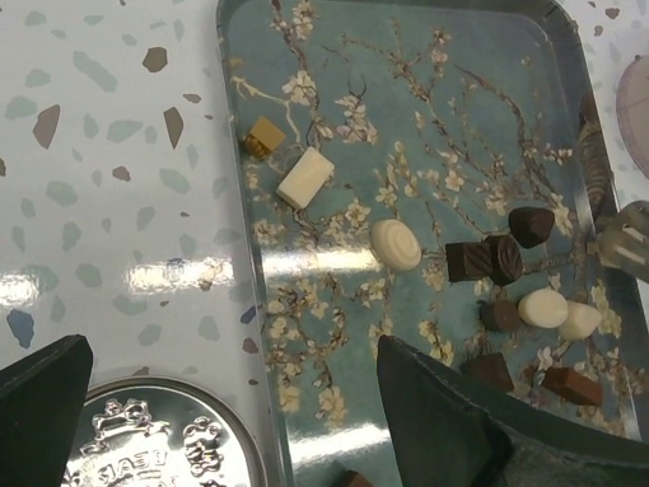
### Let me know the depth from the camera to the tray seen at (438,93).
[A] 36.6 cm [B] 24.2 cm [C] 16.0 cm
[A] 36.6 cm

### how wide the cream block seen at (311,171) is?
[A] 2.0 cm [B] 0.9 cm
[A] 2.0 cm

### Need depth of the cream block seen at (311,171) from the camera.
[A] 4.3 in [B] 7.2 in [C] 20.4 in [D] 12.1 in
[D] 12.1 in

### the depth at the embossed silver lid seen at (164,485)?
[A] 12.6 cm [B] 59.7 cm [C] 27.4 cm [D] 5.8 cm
[C] 27.4 cm

